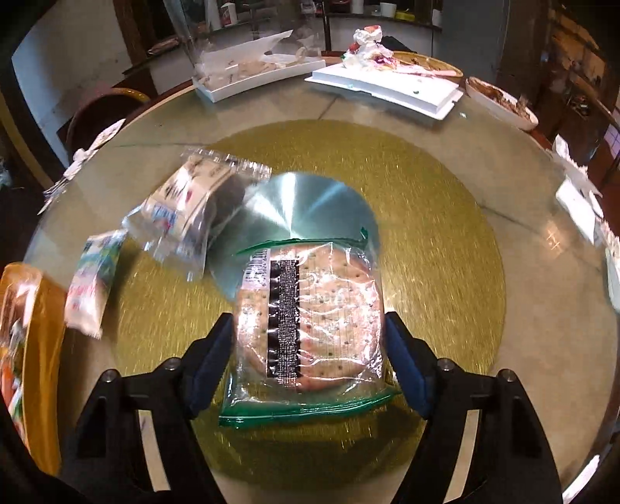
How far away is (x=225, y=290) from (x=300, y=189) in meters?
0.088

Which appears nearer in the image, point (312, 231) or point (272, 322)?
point (272, 322)

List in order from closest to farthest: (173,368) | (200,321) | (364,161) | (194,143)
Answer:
(173,368), (200,321), (364,161), (194,143)

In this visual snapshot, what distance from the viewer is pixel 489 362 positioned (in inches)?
4.29

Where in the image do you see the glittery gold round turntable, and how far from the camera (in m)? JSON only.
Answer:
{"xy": [445, 240], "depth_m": 0.155}

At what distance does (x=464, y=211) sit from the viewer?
16.5 cm

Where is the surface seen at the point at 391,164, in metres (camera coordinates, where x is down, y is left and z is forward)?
(-0.085, -0.077, 0.197)

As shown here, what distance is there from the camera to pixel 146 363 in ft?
0.404

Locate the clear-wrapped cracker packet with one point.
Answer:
(310, 330)

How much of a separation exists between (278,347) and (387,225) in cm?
11.5

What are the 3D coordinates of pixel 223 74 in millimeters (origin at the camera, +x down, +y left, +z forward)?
(-293, 135, 282)

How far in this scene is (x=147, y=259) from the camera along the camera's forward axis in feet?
0.538

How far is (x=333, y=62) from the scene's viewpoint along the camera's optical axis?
0.381 m

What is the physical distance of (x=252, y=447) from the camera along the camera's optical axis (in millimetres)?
99

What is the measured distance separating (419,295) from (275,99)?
327 millimetres

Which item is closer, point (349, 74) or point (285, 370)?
point (285, 370)

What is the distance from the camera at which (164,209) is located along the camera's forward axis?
0.122 meters

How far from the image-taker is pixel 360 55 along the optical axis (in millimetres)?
277

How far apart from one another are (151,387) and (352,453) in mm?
105
